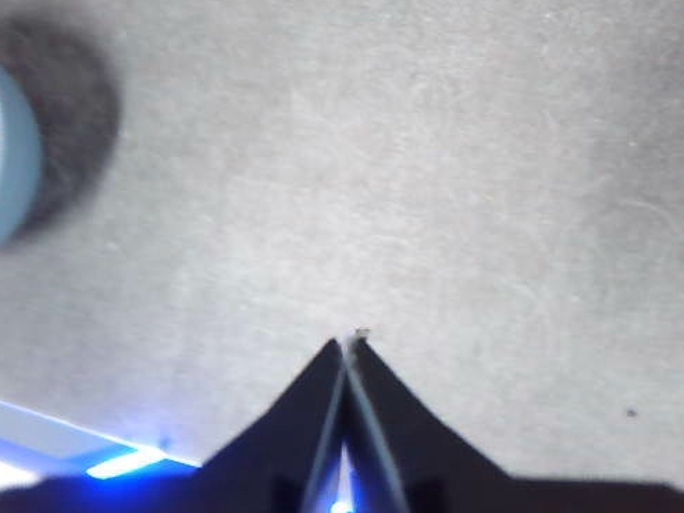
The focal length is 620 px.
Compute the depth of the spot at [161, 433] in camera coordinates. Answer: 12.0 in
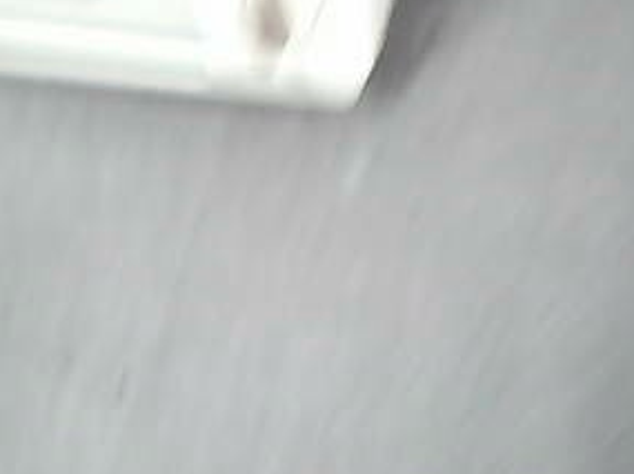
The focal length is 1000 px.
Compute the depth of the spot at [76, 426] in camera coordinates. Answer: 14.7 in
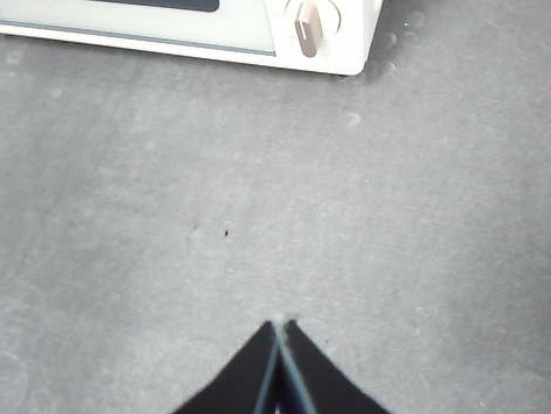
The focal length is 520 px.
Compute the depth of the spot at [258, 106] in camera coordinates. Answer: 16.5 in
